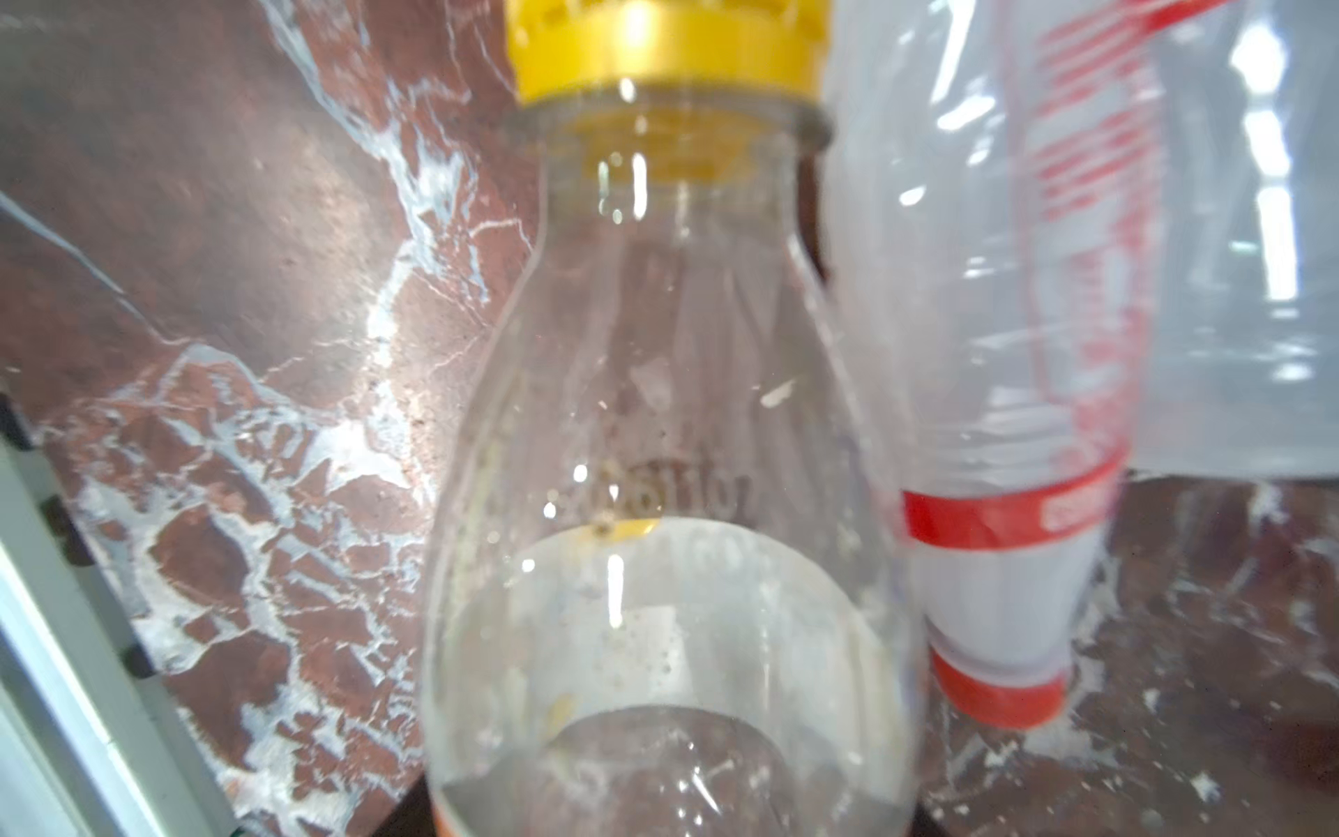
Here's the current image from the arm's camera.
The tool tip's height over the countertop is 4.1 centimeters.
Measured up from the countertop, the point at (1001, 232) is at 5.2 centimeters.
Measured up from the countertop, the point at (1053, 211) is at 5.5 centimeters.
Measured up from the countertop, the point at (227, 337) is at 0.0 centimeters.
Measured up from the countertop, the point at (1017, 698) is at 3.2 centimeters.
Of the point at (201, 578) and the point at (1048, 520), the point at (201, 578) is lower.
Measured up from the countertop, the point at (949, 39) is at 5.0 centimeters.
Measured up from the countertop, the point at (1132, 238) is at 5.5 centimeters.
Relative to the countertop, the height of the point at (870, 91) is 4.1 centimeters.
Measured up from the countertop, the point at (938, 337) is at 4.5 centimeters.
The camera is 12.3 centimeters above the countertop.
